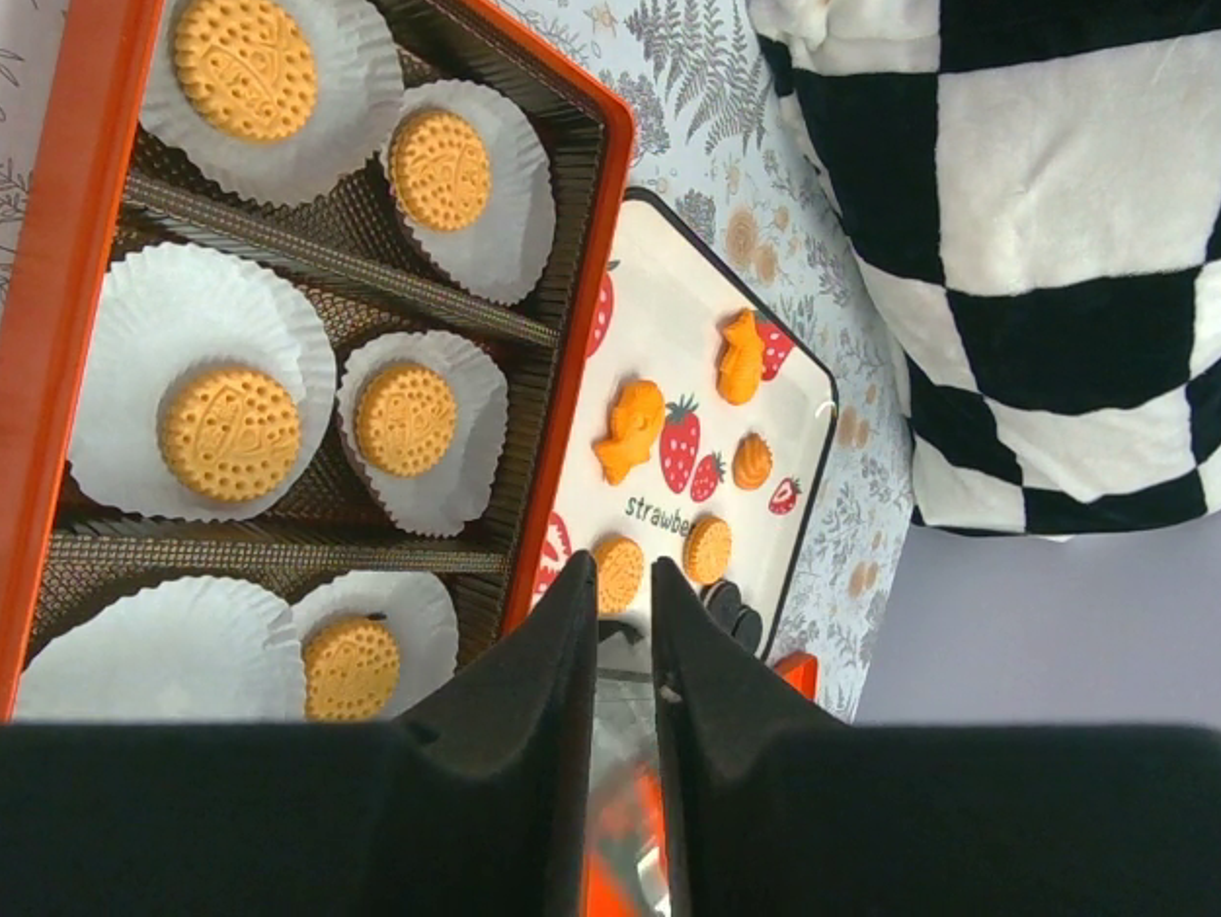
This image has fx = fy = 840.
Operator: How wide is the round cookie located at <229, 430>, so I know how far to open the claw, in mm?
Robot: 47 millimeters
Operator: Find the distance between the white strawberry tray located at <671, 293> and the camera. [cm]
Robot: 51.5 centimeters
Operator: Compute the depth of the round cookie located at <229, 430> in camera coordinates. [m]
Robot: 0.291 meters
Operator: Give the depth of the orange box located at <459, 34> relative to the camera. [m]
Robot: 0.322 meters
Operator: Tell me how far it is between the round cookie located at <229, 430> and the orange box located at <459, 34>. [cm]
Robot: 17.4 centimeters
